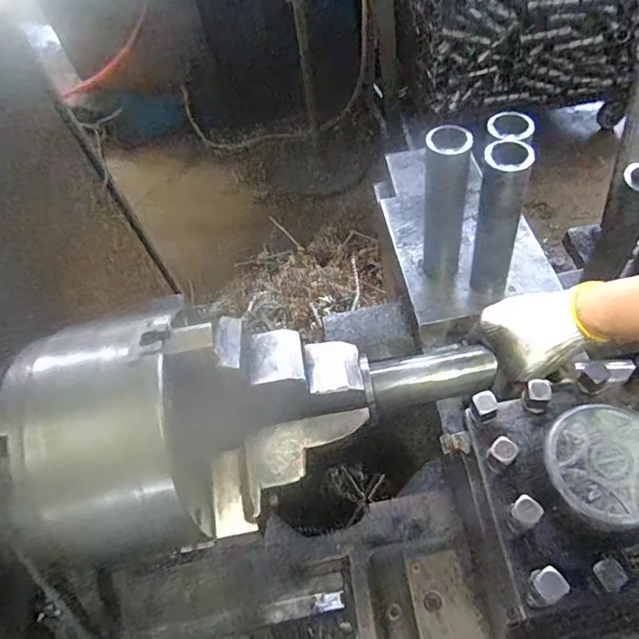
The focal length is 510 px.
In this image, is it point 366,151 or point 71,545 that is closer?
point 71,545

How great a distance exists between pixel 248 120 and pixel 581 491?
233.2 centimetres

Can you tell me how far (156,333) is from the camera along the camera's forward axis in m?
0.418

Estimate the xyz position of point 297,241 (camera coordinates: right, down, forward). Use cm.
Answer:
(-6.7, -29.6, 197.8)

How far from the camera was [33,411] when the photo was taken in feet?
1.297

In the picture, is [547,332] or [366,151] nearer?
[547,332]

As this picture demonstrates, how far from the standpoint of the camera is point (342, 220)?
2.009 metres

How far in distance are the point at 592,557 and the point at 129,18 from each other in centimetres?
232.3

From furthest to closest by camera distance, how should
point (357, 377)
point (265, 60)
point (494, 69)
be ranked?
point (265, 60)
point (494, 69)
point (357, 377)

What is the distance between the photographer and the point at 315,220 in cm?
201.5

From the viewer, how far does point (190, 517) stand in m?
0.397

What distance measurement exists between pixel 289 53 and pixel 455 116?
0.750 metres

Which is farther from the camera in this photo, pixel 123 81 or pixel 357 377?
pixel 123 81

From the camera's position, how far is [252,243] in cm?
196.8

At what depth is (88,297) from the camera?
2.371 feet

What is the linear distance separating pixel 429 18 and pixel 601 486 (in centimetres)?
181.5

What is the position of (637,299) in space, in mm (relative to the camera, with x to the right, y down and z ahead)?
(226, -14, 332)

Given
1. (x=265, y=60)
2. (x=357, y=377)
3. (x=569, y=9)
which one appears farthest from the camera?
(x=265, y=60)

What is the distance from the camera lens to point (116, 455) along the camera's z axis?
382 mm

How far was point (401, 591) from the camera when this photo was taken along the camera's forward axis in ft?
1.613

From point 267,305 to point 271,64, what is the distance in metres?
1.446

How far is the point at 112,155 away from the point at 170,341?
2.197m

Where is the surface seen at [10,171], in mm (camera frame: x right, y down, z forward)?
(-330, -160, 615)
